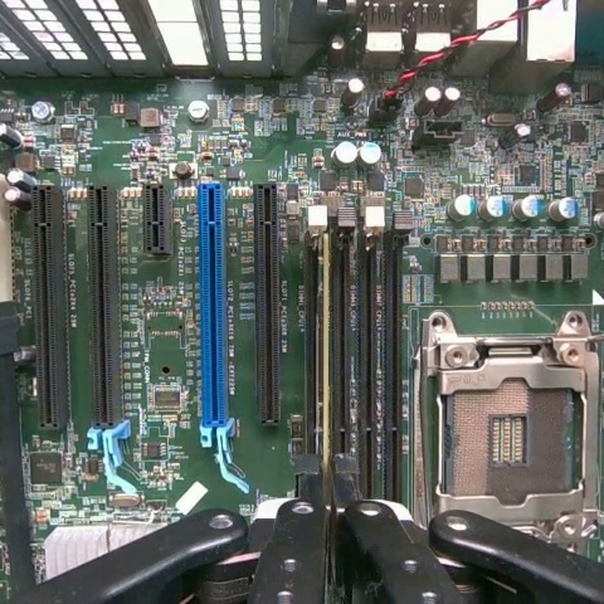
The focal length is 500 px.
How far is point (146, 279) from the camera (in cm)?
19.1
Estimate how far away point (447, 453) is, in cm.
19.6
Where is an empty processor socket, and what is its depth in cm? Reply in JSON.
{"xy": [507, 433], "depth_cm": 19.7}
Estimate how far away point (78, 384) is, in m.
0.191
